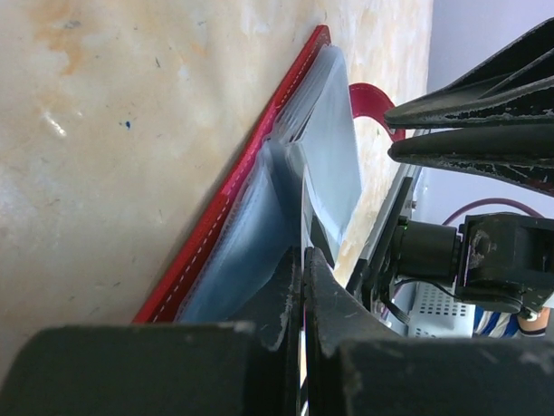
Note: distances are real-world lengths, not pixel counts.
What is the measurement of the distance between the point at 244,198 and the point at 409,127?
0.07 meters

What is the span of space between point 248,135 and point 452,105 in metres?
0.07

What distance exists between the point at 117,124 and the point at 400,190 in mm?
392

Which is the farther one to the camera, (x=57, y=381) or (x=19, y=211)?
(x=19, y=211)

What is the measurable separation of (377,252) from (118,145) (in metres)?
0.30

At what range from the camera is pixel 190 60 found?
0.10m

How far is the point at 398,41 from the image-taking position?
32.9 cm

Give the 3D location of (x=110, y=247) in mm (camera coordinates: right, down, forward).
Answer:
(-37, 9, 89)

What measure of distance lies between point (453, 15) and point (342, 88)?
0.49m

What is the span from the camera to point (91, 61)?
0.08m

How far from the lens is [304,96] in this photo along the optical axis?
147 mm

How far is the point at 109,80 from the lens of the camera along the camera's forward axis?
82 mm

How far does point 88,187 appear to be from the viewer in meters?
0.08

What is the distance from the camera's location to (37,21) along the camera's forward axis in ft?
0.22

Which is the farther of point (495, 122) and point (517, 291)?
point (517, 291)

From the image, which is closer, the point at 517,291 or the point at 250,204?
the point at 250,204

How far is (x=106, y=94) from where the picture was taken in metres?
0.08

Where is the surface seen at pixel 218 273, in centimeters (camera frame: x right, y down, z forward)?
(-1.6, 1.9, 11.3)

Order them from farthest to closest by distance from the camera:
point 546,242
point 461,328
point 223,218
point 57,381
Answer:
1. point 461,328
2. point 546,242
3. point 223,218
4. point 57,381

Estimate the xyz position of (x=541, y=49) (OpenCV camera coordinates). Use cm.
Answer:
(10.5, -6.3, 14.6)

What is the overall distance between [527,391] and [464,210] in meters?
0.75

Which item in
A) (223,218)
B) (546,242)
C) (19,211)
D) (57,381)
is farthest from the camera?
(546,242)

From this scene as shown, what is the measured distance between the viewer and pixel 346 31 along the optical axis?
205mm
